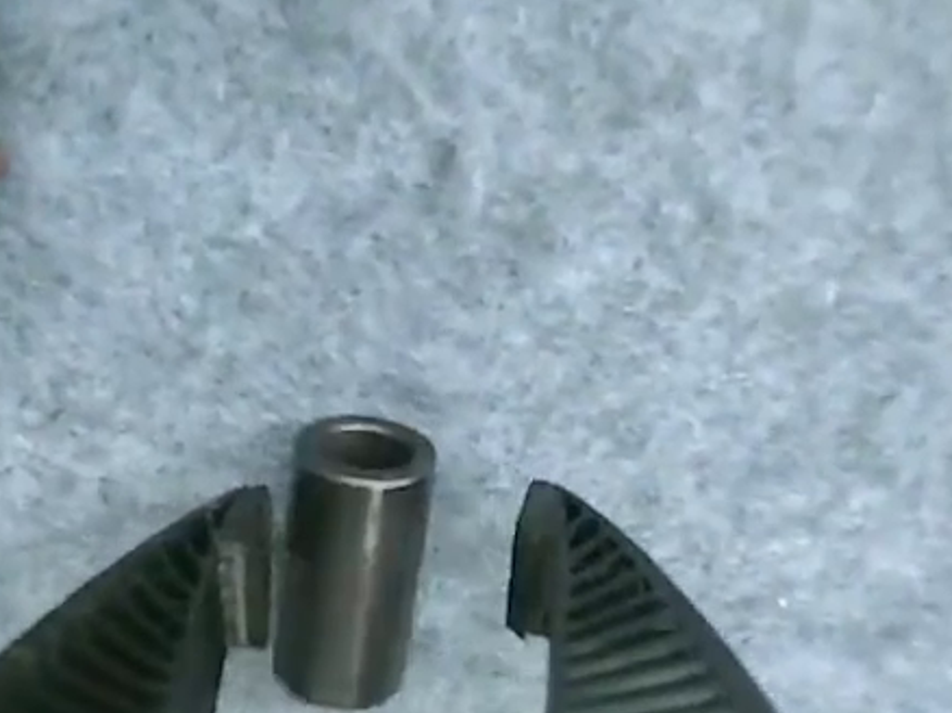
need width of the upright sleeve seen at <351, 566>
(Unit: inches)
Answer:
0.6 inches
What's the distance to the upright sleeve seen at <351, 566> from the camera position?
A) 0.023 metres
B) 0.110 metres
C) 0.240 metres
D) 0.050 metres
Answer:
B
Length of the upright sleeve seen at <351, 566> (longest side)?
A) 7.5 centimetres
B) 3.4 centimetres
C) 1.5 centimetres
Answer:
B
